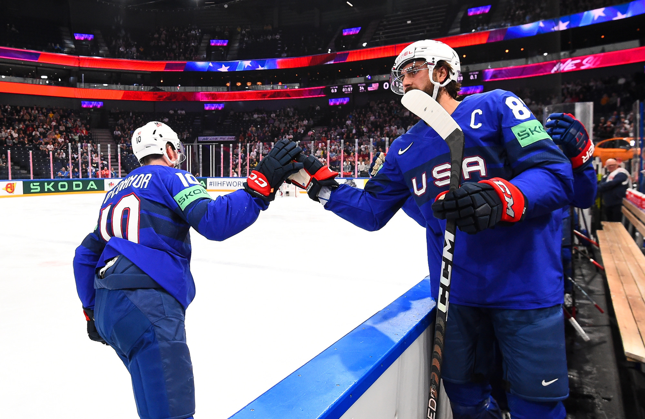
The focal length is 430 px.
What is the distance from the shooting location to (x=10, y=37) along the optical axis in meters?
24.1

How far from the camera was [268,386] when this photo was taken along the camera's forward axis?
2004mm

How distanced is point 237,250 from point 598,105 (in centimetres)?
1954

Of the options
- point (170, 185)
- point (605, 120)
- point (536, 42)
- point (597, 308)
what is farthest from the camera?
point (536, 42)

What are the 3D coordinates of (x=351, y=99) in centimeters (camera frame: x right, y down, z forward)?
(181, -697, 2703)

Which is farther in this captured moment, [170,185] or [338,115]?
[338,115]

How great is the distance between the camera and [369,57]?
25078mm

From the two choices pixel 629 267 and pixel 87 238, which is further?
pixel 629 267

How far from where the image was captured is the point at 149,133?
1629 mm

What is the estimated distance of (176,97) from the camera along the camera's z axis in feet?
93.0

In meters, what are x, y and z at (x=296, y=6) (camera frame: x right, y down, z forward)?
(-1.79, -14.00, 29.42)

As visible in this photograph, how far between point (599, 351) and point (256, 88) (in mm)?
27784

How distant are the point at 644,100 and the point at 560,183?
58.6 feet

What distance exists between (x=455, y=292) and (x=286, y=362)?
46.3 inches

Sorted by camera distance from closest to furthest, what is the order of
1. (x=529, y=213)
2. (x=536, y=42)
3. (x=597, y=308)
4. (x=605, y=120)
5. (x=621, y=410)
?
(x=529, y=213), (x=621, y=410), (x=597, y=308), (x=605, y=120), (x=536, y=42)

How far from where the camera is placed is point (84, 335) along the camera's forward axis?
8.62 feet

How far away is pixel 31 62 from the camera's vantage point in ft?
79.9

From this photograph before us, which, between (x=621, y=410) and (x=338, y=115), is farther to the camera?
(x=338, y=115)

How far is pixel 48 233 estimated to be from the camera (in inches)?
258

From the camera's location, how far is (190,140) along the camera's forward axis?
27672 millimetres

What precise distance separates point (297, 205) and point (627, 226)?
7013mm

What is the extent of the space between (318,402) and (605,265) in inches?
143

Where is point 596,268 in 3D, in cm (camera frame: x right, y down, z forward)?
(334, 72, 518)
